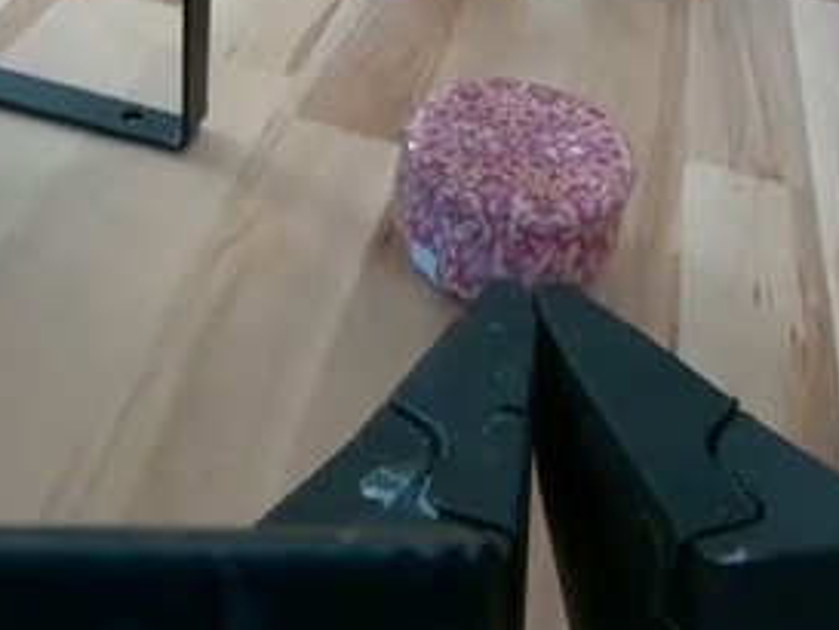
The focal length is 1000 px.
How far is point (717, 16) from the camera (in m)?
0.420
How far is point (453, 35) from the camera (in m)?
0.376
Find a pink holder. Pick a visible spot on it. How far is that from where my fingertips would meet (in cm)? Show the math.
Where the fingertips would meet: pixel (534, 346), depth ≈ 11.0 cm
Pink holder: pixel (517, 173), depth ≈ 25.7 cm
Ahead = object depth − fingertip depth = 25.7 − 11.0 = 14.7 cm
Right of the fingertips ≈ 0.9 cm
Down from the fingertips ≈ -1.9 cm
Total distance = √(ahead² + right² + down²) = √(14.7² + 0.9² + (-1.9)²) = 14.8 cm
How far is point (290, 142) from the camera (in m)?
0.313
